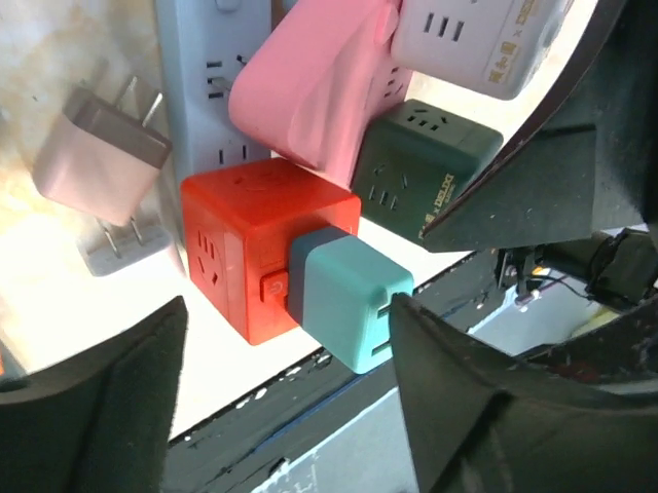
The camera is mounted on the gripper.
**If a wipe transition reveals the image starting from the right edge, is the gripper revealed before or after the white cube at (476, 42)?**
After

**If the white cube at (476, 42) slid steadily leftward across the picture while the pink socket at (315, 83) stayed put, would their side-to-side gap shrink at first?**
Yes

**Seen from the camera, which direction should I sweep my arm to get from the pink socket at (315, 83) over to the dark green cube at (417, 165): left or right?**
Right

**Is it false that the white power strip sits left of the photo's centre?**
No

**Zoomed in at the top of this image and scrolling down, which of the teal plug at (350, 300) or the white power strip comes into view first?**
The white power strip

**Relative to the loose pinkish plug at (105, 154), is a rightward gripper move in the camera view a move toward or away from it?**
Away from

